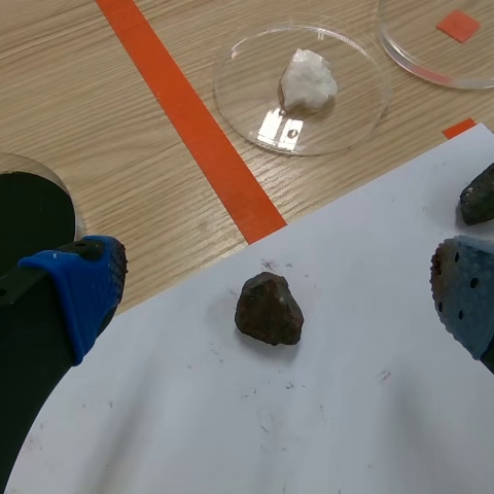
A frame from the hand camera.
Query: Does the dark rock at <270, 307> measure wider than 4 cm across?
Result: no
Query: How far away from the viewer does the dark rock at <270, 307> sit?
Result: 14.8 cm
